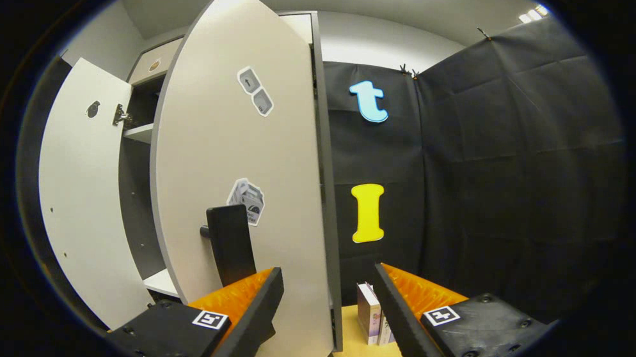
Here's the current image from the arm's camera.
Prompt: which one is more distant the spot at [485, 182] or the spot at [348, 288]
Response: The spot at [348, 288].

Prompt: Is the spot at [493, 117] at a shallower depth than the spot at [464, 110]?
Response: Yes.

Prompt: what depth is the spot at [467, 138] at
Give it in cm.
Response: 77.9 centimeters.

